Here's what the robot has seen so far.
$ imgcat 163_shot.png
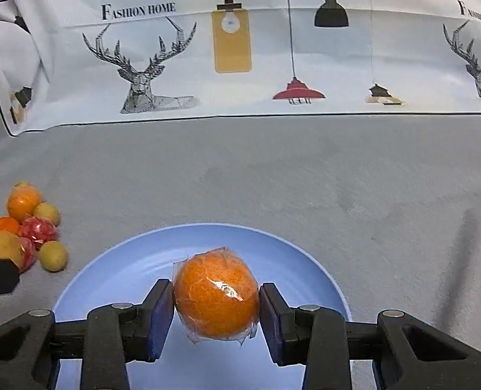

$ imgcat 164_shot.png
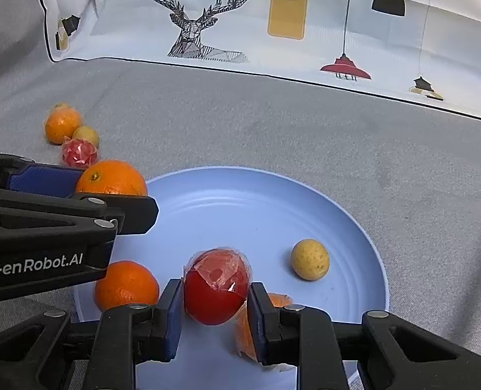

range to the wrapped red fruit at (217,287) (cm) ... 13.6
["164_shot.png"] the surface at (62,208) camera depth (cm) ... 12.0
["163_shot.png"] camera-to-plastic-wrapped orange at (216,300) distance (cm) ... 12.4
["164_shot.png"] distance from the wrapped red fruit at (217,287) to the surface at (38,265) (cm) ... 6.5
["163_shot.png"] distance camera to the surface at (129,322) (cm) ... 9.5
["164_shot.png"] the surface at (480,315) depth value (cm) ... 23.8
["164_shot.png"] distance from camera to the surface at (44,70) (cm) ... 49.0
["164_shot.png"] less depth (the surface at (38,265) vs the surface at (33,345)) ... surface at (33,345)
